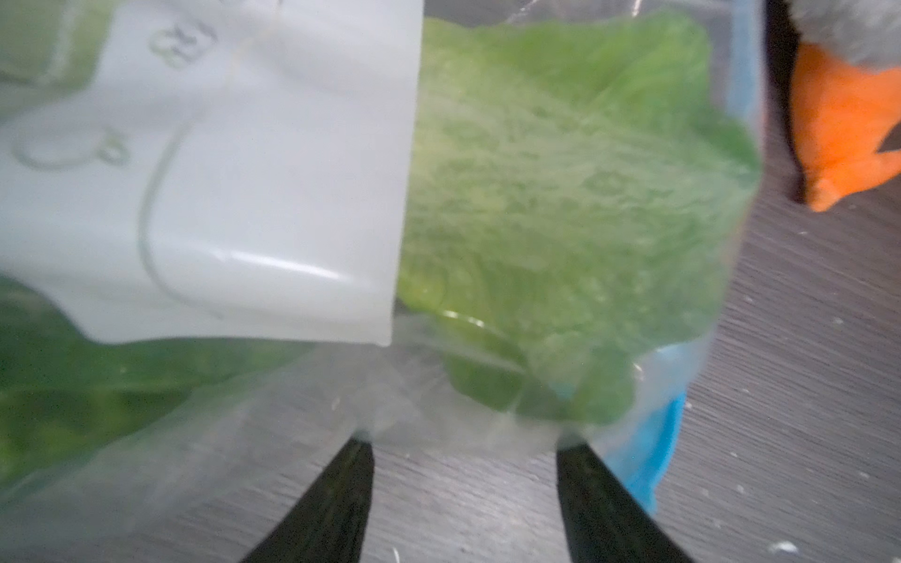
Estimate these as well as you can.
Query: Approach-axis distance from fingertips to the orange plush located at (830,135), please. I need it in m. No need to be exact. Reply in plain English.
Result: Along the tool axis, the orange plush located at (830,135) sits beyond the tool tip by 0.12 meters.
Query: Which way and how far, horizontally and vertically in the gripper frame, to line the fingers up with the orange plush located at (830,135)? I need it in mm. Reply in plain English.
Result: The in-plane displacement from the gripper axis to the orange plush located at (830,135) amounts to 203 millimeters to the right and 72 millimeters up.
